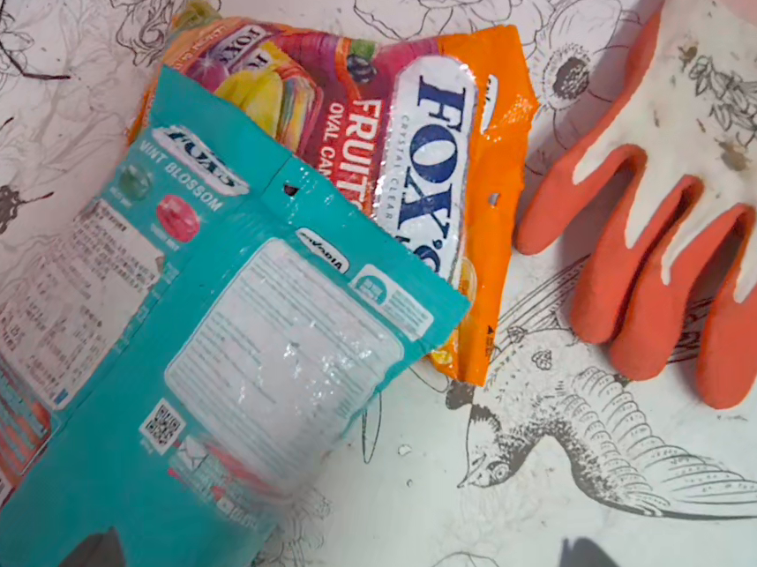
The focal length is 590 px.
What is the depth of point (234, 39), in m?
0.241
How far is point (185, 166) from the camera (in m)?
0.210
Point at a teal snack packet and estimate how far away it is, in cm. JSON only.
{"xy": [183, 339], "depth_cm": 19.3}
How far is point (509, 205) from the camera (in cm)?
22.9
